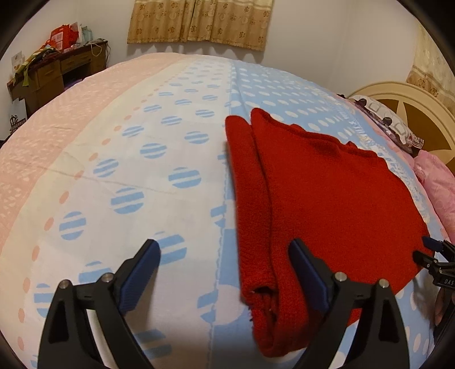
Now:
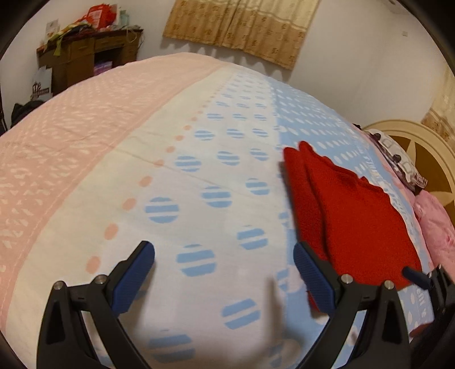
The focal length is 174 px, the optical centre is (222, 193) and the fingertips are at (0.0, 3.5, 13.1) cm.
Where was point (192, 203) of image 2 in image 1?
[99, 213]
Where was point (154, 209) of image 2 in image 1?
[66, 226]
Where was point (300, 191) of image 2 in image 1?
[241, 170]
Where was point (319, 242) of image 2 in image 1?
[264, 240]
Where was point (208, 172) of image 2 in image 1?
[125, 172]
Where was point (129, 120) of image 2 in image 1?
[65, 136]
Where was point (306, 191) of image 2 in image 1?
[250, 169]
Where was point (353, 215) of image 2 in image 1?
[335, 190]
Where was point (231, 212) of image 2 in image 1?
[141, 217]
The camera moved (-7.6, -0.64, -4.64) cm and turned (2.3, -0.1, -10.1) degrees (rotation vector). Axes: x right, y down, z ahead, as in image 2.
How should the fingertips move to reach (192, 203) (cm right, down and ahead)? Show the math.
In image 1: (99, 213)
Lens distortion: too large to triangulate
Depth by eye ≈ 16.5 cm
Right of the camera = (x − centre x) × depth / focal length = (192 − 222) × 16.5 / 174 = -2.8 cm
Down from the camera = (y − centre y) × depth / focal length = (203 − 193) × 16.5 / 174 = 0.9 cm
Offset = (right, down, depth) − fingertips = (-2.8, 0.9, 16.5) − (0.0, 3.5, 13.1) = (-2.8, -2.6, 3.4) cm
Between the fingers? no
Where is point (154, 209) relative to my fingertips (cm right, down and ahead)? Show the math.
In image 1: (66, 226)
Lens distortion: too large to triangulate
Depth by eye ≈ 14.8 cm
Right of the camera ≈ -6.1 cm
Down from the camera ≈ 1.4 cm
Offset = (right, down, depth) − fingertips = (-6.1, 1.4, 14.8) − (0.0, 3.5, 13.1) = (-6.1, -2.1, 1.7) cm
Between the fingers? no
